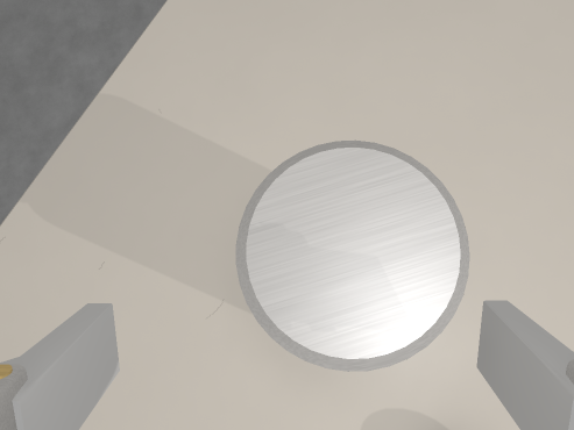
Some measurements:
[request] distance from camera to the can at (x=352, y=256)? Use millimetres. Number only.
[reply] 139
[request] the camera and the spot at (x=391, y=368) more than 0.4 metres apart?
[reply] no
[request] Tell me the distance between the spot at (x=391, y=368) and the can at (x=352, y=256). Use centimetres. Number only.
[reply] 12.2
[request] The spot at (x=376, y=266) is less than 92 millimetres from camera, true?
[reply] no
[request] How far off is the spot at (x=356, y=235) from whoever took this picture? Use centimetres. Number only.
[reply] 14.1
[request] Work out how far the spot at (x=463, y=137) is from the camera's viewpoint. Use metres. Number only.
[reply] 0.258
